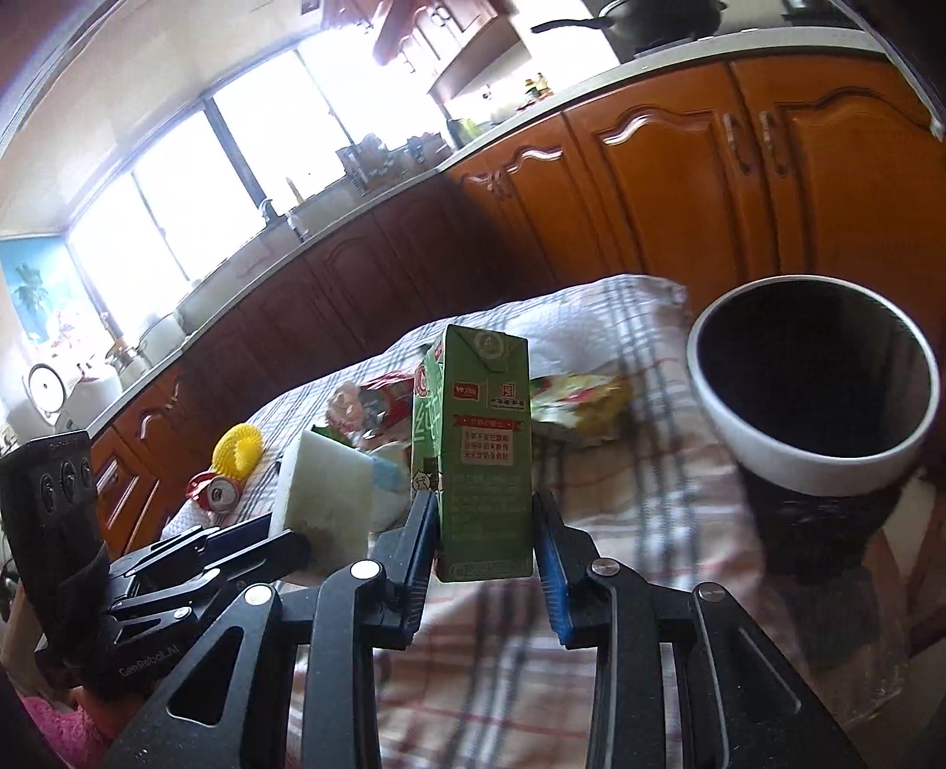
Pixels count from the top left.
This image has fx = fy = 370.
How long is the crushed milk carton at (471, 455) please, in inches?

The estimate for the length of the crushed milk carton at (471, 455) is 3.2 inches.

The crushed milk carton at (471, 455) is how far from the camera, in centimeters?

In this image, the depth of the crushed milk carton at (471, 455) is roughly 11.2 centimeters.

